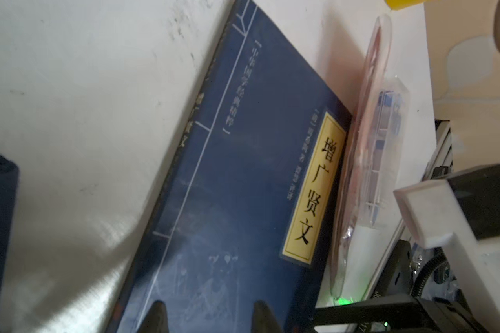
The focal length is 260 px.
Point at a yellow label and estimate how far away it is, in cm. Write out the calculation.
Pixel: (314, 192)
Opposite edges: (296, 259), (336, 120)
Apparent size = sqrt((336 - 296)**2 + (259 - 120)**2) = 145 px
Real size ~ 9.3 cm
Distance = focal length * real size / apparent size = 260 * 9.3 / 145 = 16.7 cm
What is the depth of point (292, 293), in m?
0.17
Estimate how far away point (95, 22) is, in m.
0.10
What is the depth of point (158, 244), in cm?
11.1
